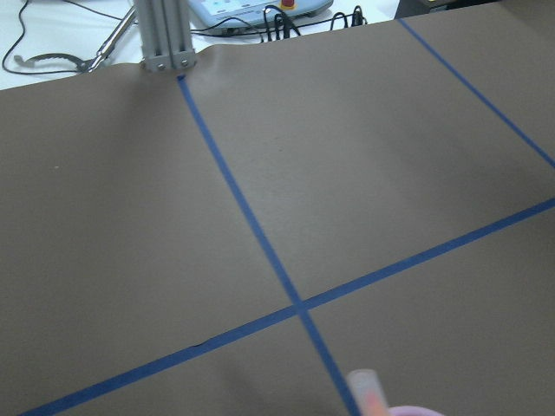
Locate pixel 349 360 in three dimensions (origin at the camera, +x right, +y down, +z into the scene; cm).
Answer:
(6.2, 13.2, 35.1)

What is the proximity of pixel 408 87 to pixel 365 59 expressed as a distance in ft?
0.267

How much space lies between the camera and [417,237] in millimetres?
432

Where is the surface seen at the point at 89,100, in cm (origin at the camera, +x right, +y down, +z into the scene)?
(-23.6, -13.7, 50.6)

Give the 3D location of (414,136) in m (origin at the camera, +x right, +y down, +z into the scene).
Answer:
(0.178, -0.095, 0.522)

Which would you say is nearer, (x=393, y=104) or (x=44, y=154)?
(x=44, y=154)

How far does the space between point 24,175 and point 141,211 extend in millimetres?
138

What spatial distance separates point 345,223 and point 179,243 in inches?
6.93

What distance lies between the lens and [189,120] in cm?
50.2

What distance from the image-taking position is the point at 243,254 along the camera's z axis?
0.402 meters

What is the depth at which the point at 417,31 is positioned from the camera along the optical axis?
66.8cm

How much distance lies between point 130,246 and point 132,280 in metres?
0.037

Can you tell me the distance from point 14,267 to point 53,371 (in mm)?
111

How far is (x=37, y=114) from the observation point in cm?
48.5

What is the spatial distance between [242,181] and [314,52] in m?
0.275

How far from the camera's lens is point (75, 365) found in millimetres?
330

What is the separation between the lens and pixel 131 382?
12.84 inches

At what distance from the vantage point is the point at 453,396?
1.121 ft

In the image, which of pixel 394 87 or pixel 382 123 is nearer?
pixel 382 123

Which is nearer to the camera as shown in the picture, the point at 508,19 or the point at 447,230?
the point at 447,230

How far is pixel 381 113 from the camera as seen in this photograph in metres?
0.543

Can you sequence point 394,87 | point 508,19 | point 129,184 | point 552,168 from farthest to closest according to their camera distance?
point 508,19 > point 394,87 > point 552,168 > point 129,184

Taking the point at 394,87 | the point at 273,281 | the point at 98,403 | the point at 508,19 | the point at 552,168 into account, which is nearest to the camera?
the point at 98,403
